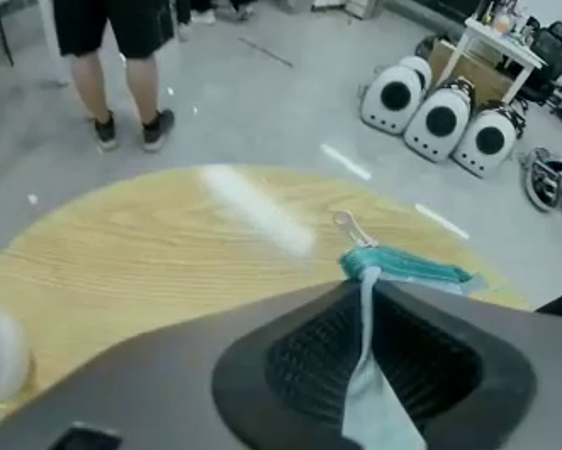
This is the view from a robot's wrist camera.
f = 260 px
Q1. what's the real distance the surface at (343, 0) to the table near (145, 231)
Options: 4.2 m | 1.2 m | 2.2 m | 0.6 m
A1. 4.2 m

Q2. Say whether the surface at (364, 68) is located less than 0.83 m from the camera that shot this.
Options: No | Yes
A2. No

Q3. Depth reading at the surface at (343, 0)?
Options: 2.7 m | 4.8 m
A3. 2.7 m

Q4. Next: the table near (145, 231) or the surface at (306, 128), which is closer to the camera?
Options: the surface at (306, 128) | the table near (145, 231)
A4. the table near (145, 231)

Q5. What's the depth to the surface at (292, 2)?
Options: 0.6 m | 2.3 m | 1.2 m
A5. 2.3 m

